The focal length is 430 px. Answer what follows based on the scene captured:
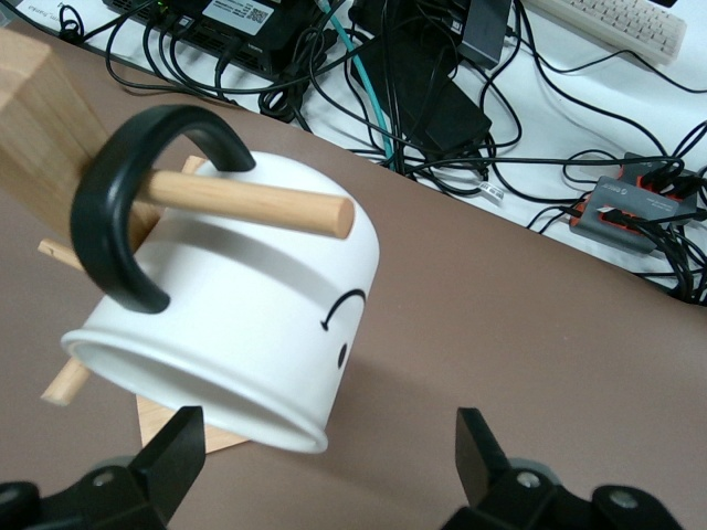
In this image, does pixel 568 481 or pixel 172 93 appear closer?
pixel 568 481

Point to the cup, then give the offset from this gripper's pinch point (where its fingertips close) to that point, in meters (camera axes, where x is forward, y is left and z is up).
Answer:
(254,310), offset (-0.037, 0.020, 0.050)

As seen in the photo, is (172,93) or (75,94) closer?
(75,94)

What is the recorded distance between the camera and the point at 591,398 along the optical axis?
42.9 cm

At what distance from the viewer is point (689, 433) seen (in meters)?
0.428

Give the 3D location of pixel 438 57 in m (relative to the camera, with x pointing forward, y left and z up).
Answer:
(0.493, -0.094, 0.245)

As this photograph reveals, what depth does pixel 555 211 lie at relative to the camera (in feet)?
1.698

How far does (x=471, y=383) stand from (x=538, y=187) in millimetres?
265

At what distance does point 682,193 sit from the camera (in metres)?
0.495

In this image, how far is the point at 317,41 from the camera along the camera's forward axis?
0.521 m

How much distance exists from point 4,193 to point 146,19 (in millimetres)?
278

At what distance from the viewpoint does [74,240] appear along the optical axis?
107 mm

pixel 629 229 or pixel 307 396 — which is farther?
pixel 629 229

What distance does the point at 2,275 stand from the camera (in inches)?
16.05

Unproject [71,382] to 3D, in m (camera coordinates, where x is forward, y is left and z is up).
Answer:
(0.166, 0.112, -0.044)

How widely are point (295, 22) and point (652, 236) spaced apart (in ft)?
1.537

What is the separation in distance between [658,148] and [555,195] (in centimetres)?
15.8

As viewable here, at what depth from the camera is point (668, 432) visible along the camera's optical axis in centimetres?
42.6
